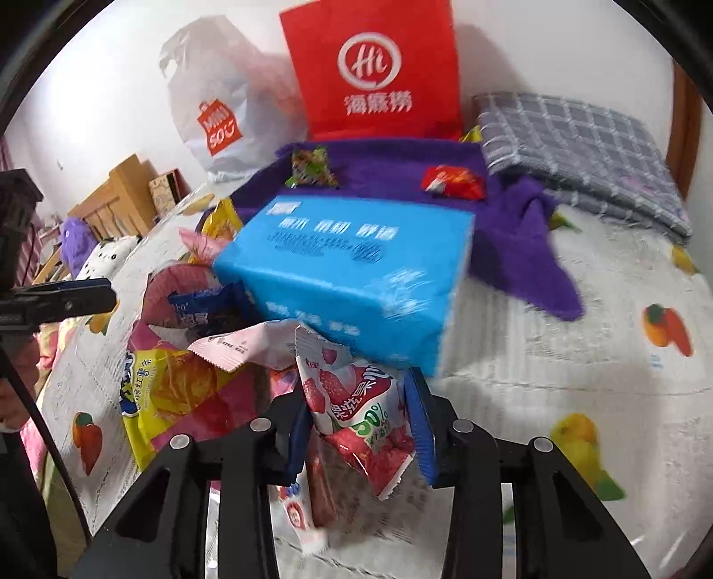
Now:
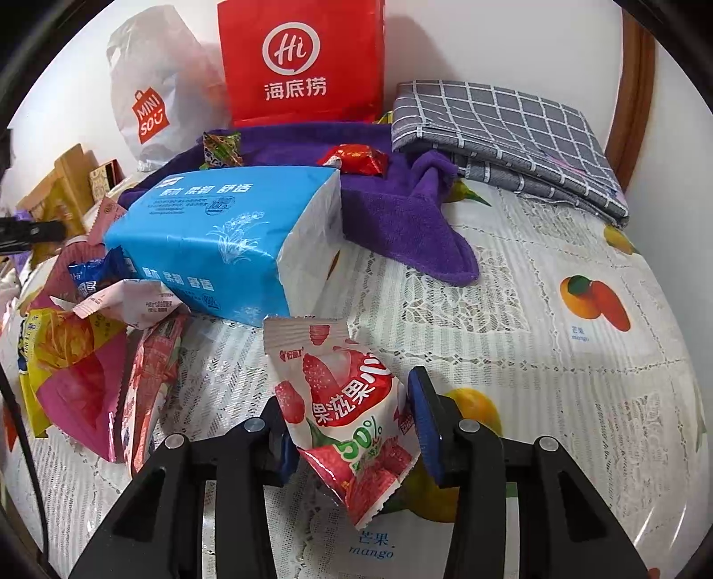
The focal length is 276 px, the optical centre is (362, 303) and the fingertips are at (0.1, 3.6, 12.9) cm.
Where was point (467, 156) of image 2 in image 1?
[556, 181]
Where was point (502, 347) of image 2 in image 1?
[602, 376]
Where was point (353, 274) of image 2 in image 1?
[481, 310]
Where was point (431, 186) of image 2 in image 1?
[542, 223]
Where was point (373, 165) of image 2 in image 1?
[476, 191]
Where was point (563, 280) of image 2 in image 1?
[643, 310]
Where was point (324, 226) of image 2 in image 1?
[464, 271]
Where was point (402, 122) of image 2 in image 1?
[494, 144]
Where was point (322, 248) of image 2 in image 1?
[460, 291]
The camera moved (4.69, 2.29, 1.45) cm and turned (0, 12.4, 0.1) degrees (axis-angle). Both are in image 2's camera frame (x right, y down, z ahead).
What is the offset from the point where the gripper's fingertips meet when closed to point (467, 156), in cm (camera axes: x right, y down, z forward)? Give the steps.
Match in image 1: (556, 181)
Lens distortion: too large to triangulate
Estimated depth ~ 24.2 cm
Right of the camera ~ 10.9 cm
Down from the camera ~ -15.2 cm
From the fingertips = (right, down, depth) - fingertips = (10.9, -15.2, 24.2) - (0.1, 3.6, 12.9) = (10.8, -18.8, 11.3) cm
Between the fingers? no
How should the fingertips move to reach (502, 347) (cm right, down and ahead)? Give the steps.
Match in image 1: (602, 376)
Lens distortion: too large to triangulate
Estimated depth ~ 13.7 cm
Right of the camera ~ 7.8 cm
Down from the camera ~ 2.4 cm
From the fingertips = (right, down, depth) - fingertips = (7.8, 2.4, 13.7) - (0.1, 3.6, 12.9) = (7.7, -1.2, 0.8) cm
Between the fingers? no
